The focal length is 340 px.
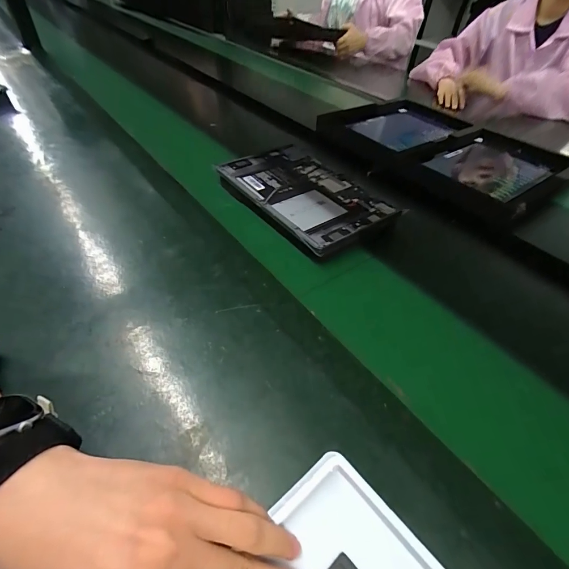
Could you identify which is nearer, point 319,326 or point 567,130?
point 319,326

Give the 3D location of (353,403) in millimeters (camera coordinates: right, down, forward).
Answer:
(60, 103, 292)

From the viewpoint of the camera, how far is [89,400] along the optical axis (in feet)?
0.95

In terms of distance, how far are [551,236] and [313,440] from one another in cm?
67.4

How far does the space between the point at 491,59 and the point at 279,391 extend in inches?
56.02

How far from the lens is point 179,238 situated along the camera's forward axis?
1.442 feet

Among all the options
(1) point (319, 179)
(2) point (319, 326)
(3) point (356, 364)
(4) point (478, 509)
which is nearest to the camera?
(4) point (478, 509)

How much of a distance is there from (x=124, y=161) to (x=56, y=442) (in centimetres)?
50.7

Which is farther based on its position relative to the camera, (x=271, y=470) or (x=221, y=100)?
(x=221, y=100)

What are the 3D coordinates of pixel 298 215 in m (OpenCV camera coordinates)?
(0.019, -0.095, 0.460)

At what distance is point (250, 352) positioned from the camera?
0.33 m

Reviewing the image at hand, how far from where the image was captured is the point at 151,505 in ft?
0.58

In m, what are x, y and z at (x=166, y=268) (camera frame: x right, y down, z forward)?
(-0.141, -0.019, 0.401)

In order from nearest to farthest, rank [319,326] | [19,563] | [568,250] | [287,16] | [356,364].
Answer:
[19,563] → [356,364] → [319,326] → [568,250] → [287,16]

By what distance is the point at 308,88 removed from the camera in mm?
977

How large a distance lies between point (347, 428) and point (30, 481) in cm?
21.1

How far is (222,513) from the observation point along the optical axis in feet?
0.62

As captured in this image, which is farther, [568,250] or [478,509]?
[568,250]

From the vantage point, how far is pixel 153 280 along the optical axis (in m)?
0.39

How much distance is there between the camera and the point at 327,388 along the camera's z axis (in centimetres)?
30.1

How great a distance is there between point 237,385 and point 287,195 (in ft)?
0.97

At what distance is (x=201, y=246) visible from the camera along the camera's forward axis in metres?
0.43

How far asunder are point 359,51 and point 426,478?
1.60m
